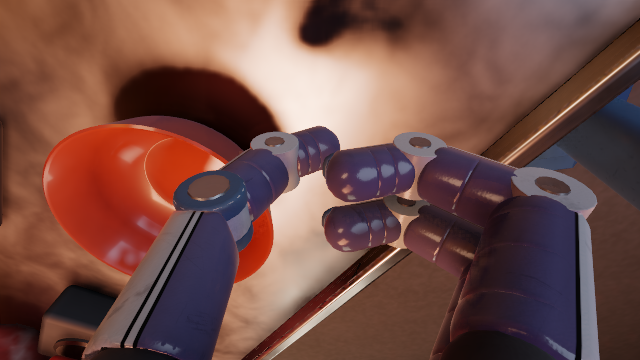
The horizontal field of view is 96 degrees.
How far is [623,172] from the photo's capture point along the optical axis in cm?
59.4

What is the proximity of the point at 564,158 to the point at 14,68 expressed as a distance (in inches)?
51.31

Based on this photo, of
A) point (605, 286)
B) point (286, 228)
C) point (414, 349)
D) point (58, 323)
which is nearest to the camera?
point (286, 228)

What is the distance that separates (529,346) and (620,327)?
9.687 ft

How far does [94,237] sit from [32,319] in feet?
1.071

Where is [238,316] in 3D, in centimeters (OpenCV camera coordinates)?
(-10.7, 18.0, 37.7)

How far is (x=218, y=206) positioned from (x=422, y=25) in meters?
0.167

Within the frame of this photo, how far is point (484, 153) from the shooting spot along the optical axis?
21.8 cm

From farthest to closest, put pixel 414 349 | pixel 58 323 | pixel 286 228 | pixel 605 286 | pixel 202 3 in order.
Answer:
pixel 414 349 > pixel 605 286 > pixel 58 323 > pixel 286 228 > pixel 202 3

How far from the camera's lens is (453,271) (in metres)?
0.090

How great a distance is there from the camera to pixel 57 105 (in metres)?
0.213

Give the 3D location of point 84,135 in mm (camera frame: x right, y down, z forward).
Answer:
(-133, -25, 161)

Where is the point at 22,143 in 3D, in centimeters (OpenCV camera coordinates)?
(-24.2, -3.0, 23.3)

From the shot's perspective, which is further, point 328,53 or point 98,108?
point 98,108

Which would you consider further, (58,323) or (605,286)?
(605,286)

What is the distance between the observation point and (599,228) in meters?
1.434

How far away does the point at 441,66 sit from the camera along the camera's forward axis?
0.618 ft

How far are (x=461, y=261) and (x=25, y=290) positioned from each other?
50.4 cm

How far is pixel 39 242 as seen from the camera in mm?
303

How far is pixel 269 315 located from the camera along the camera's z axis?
1.225 feet

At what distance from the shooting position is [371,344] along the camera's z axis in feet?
7.224

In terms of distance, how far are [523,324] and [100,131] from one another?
8.31 inches

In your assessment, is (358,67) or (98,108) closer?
(358,67)
